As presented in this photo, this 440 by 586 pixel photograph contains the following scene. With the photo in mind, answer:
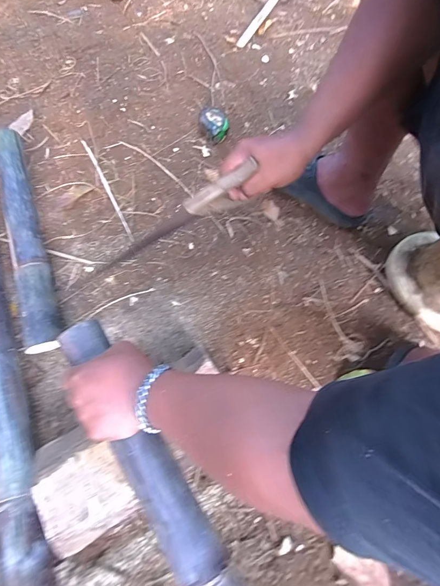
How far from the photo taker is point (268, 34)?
2.988 feet

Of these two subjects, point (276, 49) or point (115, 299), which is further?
point (276, 49)

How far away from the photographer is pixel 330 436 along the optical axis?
20.8cm

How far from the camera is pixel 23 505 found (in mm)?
480

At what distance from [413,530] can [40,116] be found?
100.6 cm

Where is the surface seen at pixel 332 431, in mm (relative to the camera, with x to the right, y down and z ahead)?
(62, 76, 208)

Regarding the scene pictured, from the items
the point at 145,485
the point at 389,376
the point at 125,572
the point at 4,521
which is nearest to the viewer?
the point at 389,376

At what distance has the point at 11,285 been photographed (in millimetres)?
647

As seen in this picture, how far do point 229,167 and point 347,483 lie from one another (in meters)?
0.36

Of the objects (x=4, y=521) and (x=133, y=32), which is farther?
(x=133, y=32)

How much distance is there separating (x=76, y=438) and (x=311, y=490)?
0.39 metres

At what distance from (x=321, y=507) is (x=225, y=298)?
0.47 metres

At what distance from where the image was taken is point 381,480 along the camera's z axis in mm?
182

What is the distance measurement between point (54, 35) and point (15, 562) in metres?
1.24

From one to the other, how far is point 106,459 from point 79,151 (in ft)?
2.17

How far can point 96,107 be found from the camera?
79.6cm

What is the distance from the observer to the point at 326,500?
0.677ft

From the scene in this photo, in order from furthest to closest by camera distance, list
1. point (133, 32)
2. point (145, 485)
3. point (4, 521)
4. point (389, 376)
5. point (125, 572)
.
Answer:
1. point (133, 32)
2. point (125, 572)
3. point (4, 521)
4. point (145, 485)
5. point (389, 376)

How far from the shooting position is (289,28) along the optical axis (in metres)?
0.92

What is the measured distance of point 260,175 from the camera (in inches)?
16.70

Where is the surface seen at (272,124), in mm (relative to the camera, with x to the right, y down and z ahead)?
(127, -424, 797)

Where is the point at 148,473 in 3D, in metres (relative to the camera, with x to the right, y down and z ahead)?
(-0.084, 0.200, 0.407)

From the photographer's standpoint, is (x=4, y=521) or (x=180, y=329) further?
(x=180, y=329)
